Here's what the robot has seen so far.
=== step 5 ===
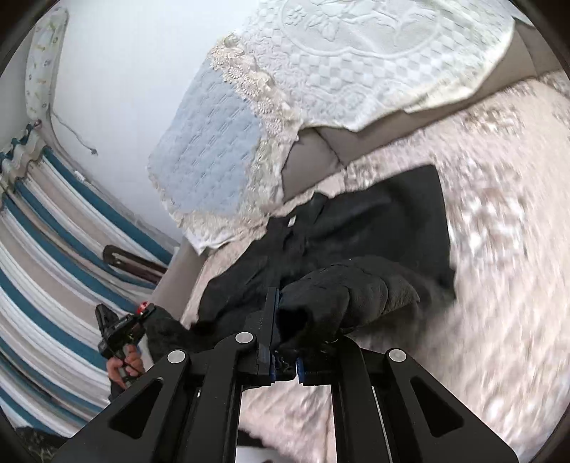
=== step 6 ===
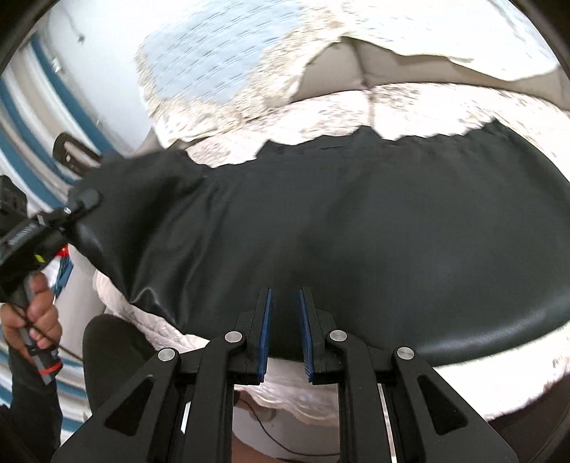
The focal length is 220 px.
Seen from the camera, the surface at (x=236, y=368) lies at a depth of 6cm.
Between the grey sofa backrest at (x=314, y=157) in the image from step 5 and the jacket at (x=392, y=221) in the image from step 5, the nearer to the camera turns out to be the jacket.
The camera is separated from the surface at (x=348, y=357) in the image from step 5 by 7cm.
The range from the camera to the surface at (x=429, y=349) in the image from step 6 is 9cm.
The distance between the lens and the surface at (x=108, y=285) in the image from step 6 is 31cm.
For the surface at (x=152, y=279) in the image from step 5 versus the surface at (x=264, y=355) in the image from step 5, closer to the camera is the surface at (x=264, y=355) in the image from step 5.
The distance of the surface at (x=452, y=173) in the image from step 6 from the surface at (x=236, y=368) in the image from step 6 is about 21cm.
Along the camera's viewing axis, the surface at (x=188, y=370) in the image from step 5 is 6cm out.
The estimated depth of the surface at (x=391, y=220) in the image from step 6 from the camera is 14cm.
